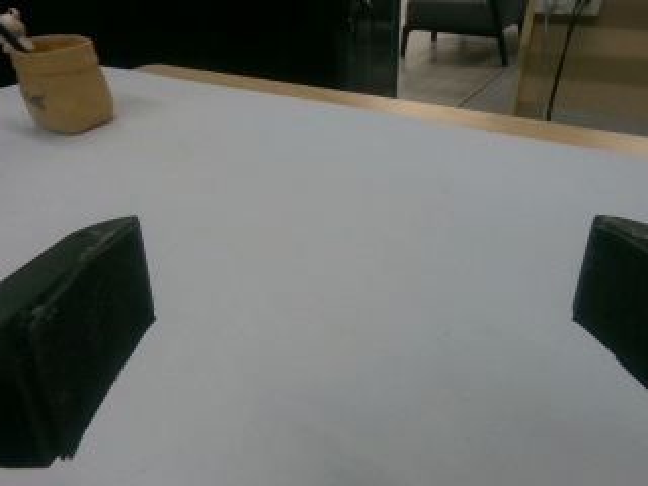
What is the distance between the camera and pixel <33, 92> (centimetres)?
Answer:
41.3 centimetres
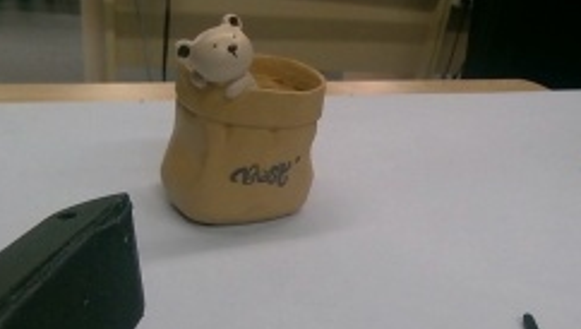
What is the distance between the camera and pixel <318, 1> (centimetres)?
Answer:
175.3 centimetres
